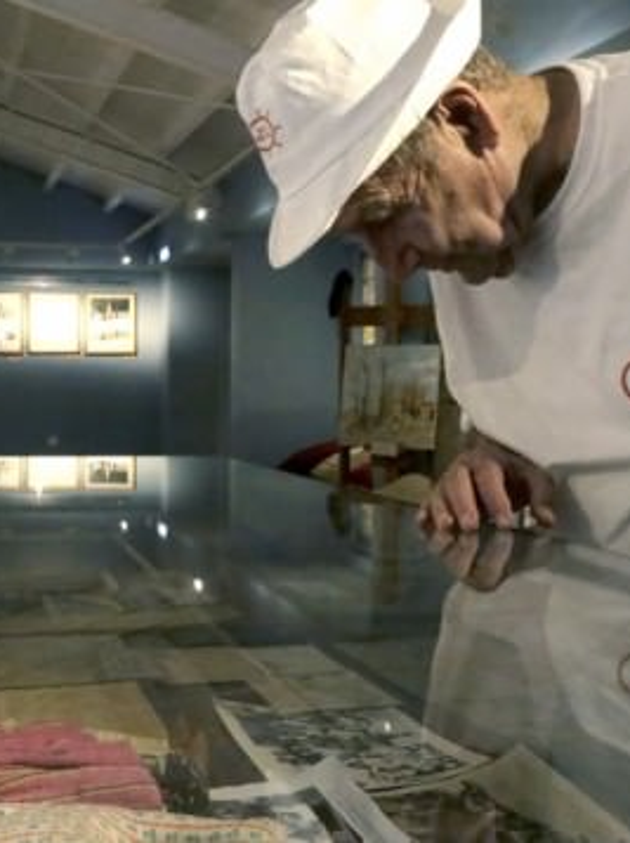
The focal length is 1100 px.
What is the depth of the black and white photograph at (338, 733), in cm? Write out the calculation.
Opposite edges: (240, 747), (487, 759)
Actual span: about 13.0 cm
Apparent span = sqrt((487 - 240)^2 + (759 - 747)^2) = 247 px
Depth = focal length * actual span / apparent span = 1100 * 13.0 / 247 = 57.9 cm
